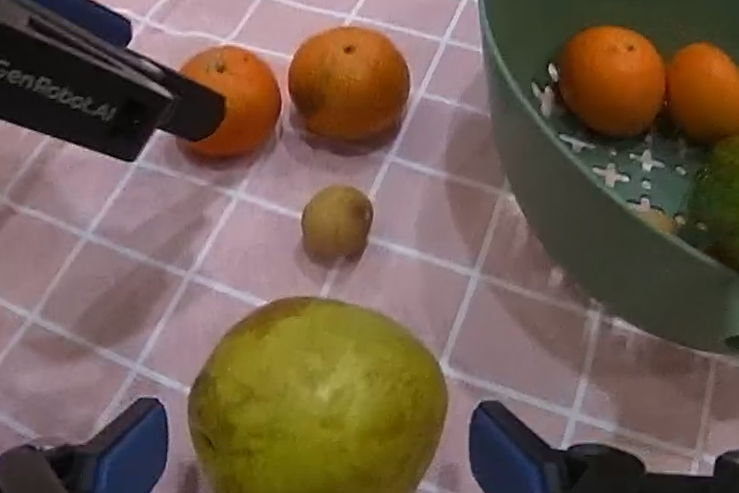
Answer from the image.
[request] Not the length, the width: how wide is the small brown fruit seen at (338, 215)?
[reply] 0.023 m
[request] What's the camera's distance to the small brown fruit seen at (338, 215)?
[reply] 0.229 m
